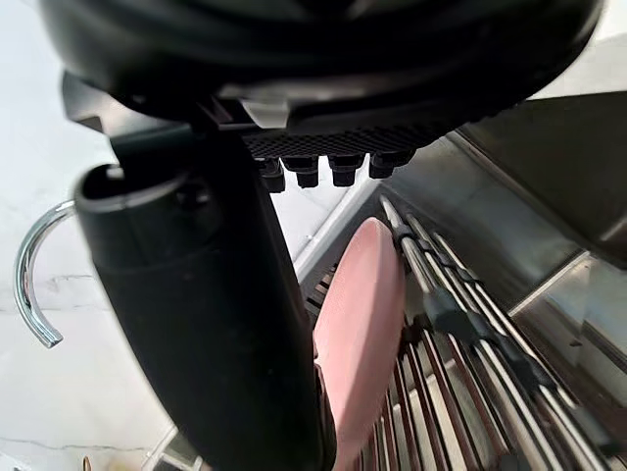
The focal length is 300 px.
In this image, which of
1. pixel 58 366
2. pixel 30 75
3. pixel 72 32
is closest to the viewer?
pixel 72 32

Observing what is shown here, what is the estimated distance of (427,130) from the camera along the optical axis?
0.069 meters

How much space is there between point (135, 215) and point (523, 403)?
119 millimetres

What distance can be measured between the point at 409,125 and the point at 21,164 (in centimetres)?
57.9

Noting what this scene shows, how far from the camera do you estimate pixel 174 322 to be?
0.052 m

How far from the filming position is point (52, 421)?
1.954 feet

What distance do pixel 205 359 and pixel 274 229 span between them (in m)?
0.029

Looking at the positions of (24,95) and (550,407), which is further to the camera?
(24,95)

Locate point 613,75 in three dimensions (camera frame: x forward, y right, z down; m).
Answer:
(0.113, 0.115, -0.064)

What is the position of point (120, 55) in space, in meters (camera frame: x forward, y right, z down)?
(0.046, -0.031, -0.029)

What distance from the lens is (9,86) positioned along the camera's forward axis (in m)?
0.376

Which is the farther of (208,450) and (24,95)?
(24,95)

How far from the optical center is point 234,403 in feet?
0.203

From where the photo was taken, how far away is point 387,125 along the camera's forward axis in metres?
0.066

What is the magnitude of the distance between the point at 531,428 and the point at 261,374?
8.5 cm

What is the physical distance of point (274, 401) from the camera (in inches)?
2.61

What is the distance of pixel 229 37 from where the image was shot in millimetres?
45
